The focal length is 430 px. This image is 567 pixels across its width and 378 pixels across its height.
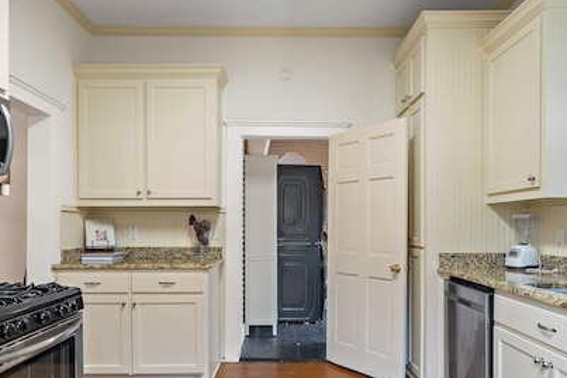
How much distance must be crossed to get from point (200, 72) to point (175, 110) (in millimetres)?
352

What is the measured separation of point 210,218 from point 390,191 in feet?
4.97

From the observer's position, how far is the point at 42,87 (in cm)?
293

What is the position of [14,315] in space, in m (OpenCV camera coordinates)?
(-0.95, 0.45, 1.47)

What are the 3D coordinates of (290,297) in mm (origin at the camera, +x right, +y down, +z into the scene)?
(85, 1315, 5056)

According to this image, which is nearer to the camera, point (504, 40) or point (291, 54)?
point (504, 40)

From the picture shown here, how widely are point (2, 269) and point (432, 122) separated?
11.3ft

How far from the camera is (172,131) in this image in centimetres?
339

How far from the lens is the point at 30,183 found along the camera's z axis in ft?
9.85

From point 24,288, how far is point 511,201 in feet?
9.03

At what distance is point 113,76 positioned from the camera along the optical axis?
341cm

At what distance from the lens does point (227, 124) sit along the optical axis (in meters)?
3.72

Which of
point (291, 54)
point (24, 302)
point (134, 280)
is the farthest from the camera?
point (291, 54)

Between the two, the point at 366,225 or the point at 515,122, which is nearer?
the point at 515,122

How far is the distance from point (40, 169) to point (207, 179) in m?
1.17

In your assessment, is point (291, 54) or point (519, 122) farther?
point (291, 54)

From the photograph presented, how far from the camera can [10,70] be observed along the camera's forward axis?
2.56m

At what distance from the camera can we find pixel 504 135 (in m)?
2.71

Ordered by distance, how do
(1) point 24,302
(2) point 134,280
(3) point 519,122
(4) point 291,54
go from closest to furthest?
1. (1) point 24,302
2. (3) point 519,122
3. (2) point 134,280
4. (4) point 291,54

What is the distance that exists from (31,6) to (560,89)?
320 centimetres

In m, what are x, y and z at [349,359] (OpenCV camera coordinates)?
(0.53, 1.36, 3.30)

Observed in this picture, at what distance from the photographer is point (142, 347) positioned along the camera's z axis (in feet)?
9.77

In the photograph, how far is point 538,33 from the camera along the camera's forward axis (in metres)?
2.41
